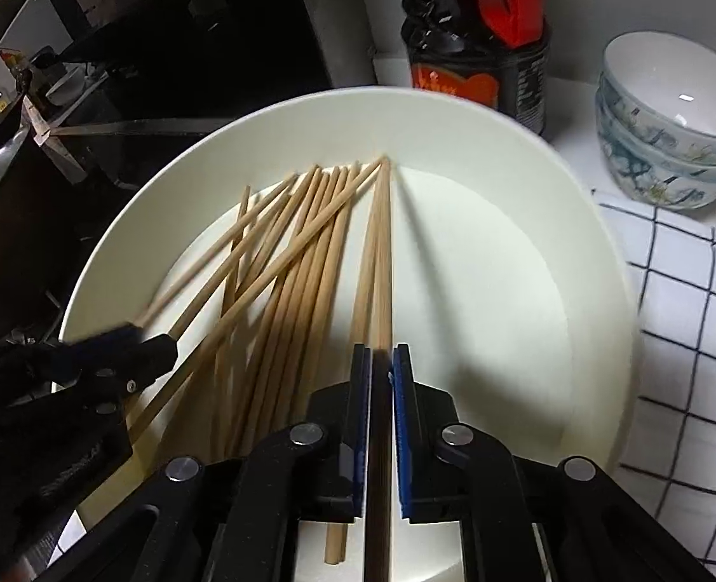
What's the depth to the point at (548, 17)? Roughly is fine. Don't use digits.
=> twenty-two centimetres
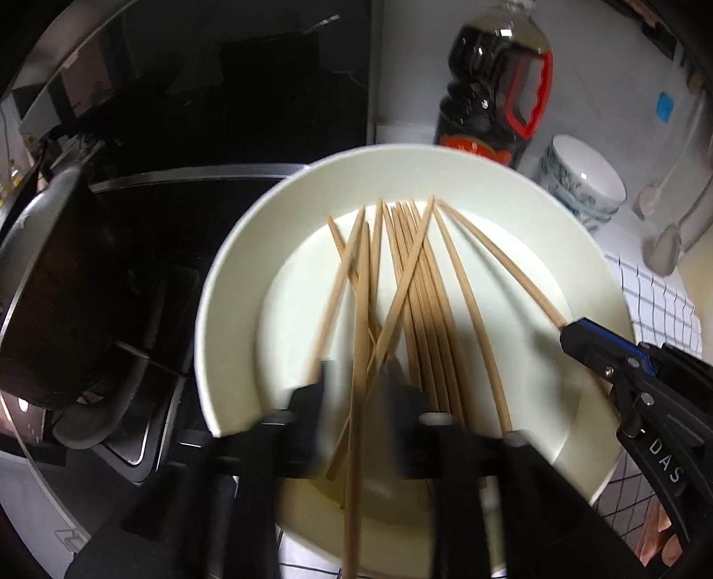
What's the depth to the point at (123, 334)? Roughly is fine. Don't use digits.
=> fourteen centimetres
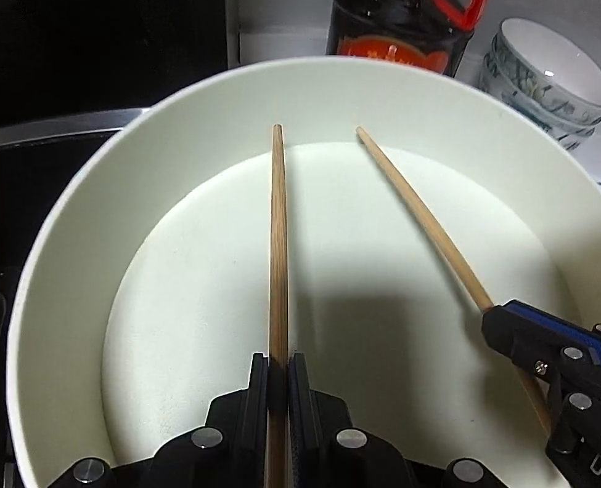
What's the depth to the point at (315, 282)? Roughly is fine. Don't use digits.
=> eighteen centimetres
